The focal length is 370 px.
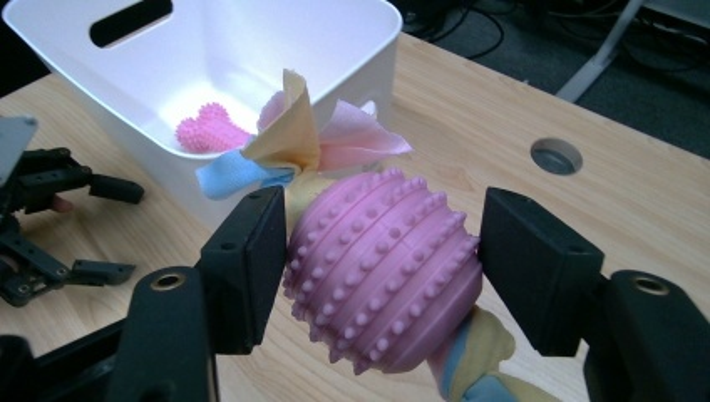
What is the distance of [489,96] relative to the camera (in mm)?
416

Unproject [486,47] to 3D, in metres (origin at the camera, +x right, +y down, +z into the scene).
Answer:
(0.567, -0.656, 1.555)

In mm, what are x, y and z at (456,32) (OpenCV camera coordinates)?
(457, -753, 1625)

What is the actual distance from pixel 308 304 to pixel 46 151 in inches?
12.67

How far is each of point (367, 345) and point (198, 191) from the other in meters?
0.163

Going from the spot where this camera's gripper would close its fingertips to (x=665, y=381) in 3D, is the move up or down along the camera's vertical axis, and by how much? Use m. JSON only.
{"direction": "down", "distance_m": 0.016}

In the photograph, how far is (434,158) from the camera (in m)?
0.365

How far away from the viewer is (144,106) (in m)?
0.386

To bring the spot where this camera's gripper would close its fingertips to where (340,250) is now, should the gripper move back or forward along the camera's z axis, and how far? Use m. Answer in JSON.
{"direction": "back", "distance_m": 0.029}

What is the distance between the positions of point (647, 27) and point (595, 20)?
7.94 inches

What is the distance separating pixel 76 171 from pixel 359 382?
11.19 inches

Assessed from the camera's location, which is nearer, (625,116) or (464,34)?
(625,116)

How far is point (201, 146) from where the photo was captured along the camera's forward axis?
34.9cm

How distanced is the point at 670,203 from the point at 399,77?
29.8 centimetres

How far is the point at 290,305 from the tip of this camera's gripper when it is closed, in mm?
194

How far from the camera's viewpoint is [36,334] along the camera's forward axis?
0.909 feet

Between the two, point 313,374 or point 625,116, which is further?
point 625,116

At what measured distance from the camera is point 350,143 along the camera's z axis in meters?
0.114

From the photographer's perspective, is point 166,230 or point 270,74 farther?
point 270,74

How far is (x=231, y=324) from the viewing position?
69mm

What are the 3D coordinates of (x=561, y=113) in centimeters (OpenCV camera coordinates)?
(22.8, -9.6, 39.7)

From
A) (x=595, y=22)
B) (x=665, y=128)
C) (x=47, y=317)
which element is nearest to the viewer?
(x=47, y=317)

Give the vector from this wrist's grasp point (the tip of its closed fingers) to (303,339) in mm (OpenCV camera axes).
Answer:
(-46, 96, 156)

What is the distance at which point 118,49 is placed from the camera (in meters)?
0.341

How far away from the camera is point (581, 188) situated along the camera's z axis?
1.111 feet

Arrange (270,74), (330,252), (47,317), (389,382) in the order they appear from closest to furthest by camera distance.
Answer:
(330,252)
(389,382)
(47,317)
(270,74)
